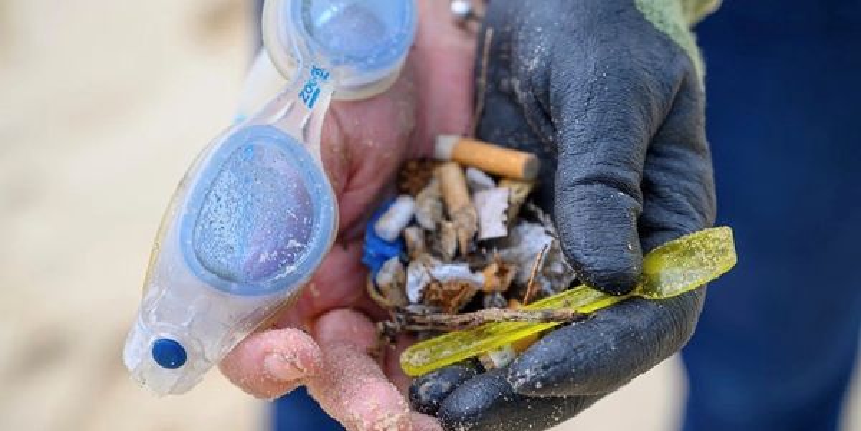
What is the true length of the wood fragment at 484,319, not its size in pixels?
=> Roughly 4.6 cm.
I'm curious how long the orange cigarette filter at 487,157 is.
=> Roughly 2.9 cm.
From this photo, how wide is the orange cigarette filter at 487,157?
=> Roughly 0.7 cm.
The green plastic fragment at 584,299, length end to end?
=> Roughly 8.3 cm.
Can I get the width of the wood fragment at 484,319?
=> Roughly 0.3 cm.
